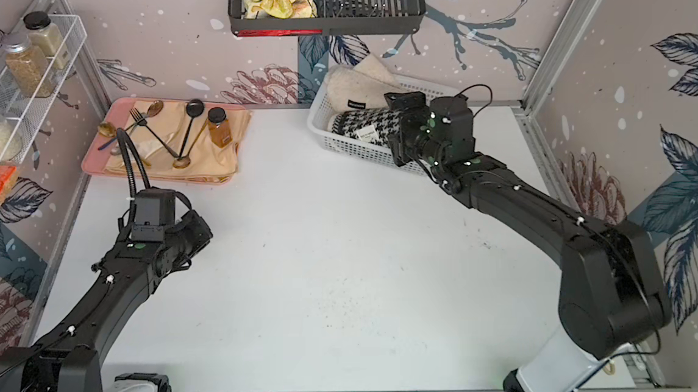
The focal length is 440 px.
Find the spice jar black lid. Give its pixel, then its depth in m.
(42, 35), 0.816 m
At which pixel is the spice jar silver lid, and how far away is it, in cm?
(28, 66), 76.3 cm
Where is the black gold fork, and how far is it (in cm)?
(136, 116), 120.3 cm
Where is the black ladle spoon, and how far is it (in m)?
(195, 108), 1.216 m
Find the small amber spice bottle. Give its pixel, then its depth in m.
(220, 134), 1.099 m
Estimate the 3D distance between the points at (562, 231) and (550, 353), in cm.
18.7
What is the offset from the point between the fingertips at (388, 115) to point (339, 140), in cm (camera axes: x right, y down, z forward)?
-8.6, 5.2, 14.9
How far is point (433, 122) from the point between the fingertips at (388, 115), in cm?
19.9
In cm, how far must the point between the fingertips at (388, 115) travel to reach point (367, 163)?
20.6
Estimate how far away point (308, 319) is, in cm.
86.7
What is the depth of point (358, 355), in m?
0.830
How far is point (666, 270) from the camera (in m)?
0.827
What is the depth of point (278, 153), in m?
1.116
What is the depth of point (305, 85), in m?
1.241
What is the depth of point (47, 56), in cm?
81.6
